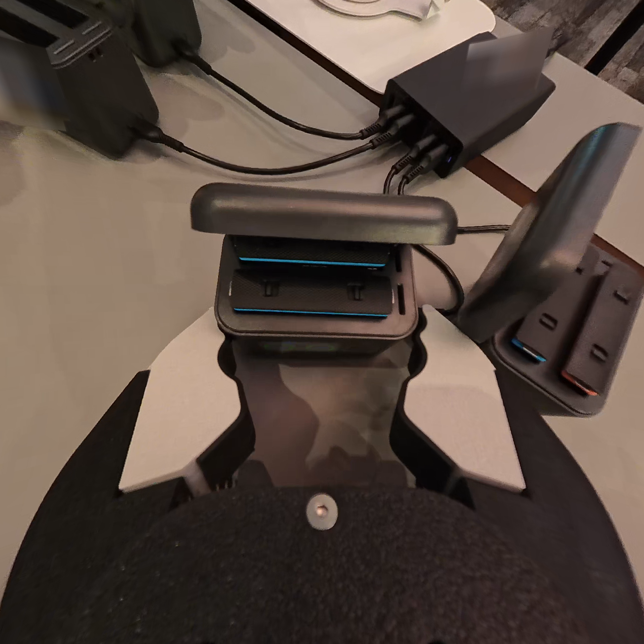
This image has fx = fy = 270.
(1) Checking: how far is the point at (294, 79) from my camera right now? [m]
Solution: 0.203 m
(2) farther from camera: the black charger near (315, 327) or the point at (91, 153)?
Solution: the point at (91, 153)
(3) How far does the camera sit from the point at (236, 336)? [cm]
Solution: 9.7 cm
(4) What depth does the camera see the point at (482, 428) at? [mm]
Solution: 68 mm
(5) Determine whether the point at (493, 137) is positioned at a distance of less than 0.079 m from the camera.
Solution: no
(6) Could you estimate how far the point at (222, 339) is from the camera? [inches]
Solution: 3.9 in
